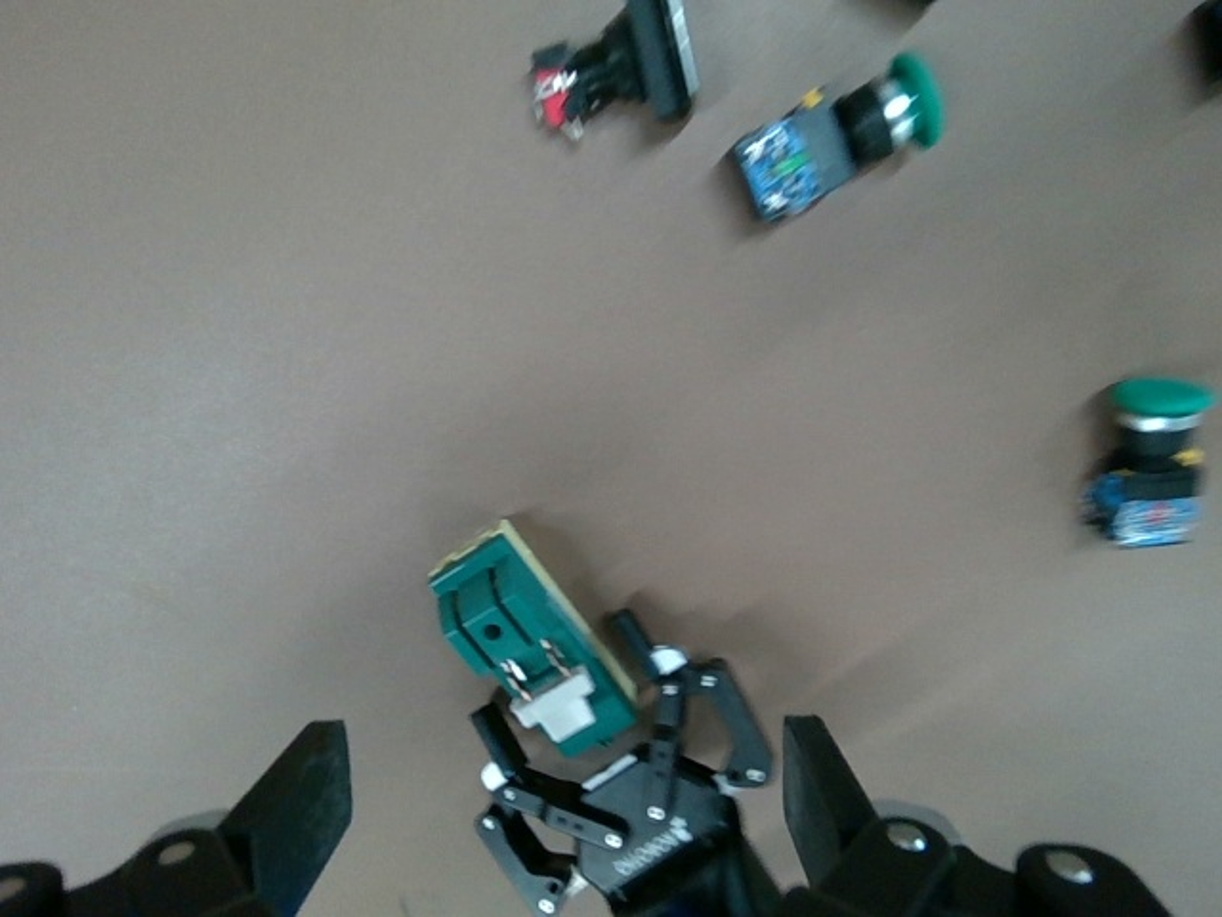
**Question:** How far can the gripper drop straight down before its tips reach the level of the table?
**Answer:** 203 millimeters

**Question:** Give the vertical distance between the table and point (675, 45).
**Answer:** 30 millimeters

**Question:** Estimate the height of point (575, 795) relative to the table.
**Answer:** 53 millimeters

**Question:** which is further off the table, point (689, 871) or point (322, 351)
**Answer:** point (689, 871)

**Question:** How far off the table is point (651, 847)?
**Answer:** 70 millimeters

